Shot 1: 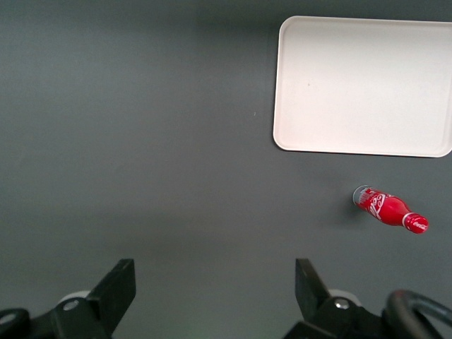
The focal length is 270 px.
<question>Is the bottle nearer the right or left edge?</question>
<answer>right</answer>
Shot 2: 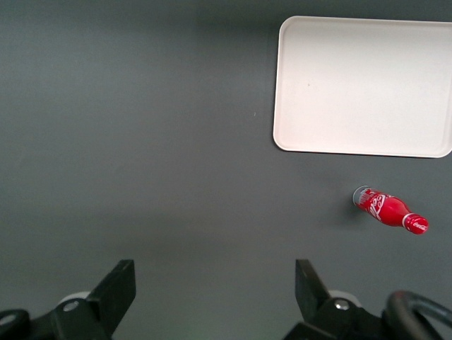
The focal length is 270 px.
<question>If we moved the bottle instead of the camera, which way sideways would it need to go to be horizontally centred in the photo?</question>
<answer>left</answer>
